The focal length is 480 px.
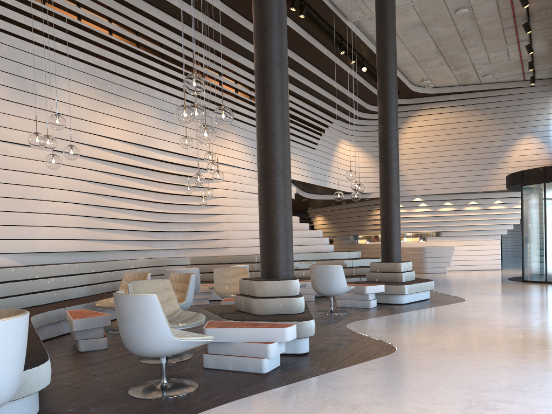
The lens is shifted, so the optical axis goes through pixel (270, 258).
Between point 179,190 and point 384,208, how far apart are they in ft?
13.1

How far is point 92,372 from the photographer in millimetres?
4224

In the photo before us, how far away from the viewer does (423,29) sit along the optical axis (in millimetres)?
11329

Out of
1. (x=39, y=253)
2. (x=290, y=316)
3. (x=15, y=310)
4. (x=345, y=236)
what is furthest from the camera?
(x=345, y=236)

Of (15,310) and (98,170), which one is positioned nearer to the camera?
(15,310)

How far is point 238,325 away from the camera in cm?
426

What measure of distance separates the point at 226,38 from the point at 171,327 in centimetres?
755

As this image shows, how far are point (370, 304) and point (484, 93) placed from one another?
1114cm

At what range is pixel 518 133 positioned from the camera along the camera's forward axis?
50.4 ft

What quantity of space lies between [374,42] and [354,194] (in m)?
6.09

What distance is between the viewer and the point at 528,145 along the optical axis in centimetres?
1528

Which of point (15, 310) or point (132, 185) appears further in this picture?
point (132, 185)

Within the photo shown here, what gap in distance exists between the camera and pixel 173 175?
9.17 meters

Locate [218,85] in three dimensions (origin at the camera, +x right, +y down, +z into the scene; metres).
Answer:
(-1.10, -3.67, 10.11)

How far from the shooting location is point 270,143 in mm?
5111

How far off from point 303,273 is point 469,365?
627 centimetres

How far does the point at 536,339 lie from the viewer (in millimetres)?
5002

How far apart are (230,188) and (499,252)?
11479 millimetres

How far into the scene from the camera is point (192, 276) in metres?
5.84

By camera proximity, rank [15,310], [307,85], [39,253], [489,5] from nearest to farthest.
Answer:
[15,310] < [39,253] < [489,5] < [307,85]

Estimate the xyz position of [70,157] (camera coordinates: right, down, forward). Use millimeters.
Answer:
(-2145, -1083, 5108)

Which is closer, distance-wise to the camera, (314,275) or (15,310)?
(15,310)

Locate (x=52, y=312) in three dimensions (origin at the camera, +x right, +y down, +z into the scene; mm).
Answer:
(-2677, 668, 5824)
